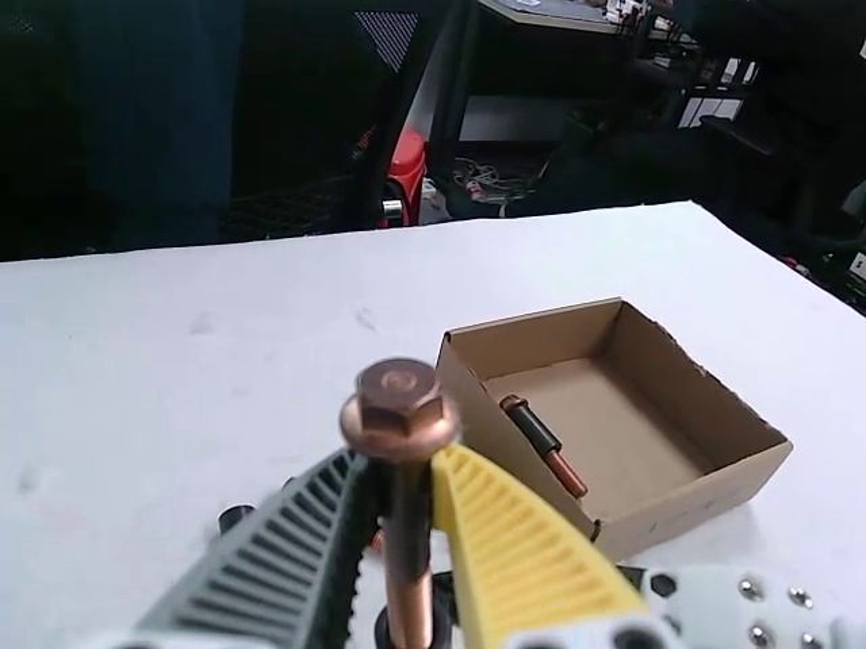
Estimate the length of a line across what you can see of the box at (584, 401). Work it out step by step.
Real span: about 20.9 cm
Edge pixels: (487, 325), (723, 511)
Span in pixels = sqrt((723 - 487)^2 + (511 - 325)^2) = 300 px
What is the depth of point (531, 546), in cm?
9.1
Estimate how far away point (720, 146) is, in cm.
147.8
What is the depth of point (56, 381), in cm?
42.7
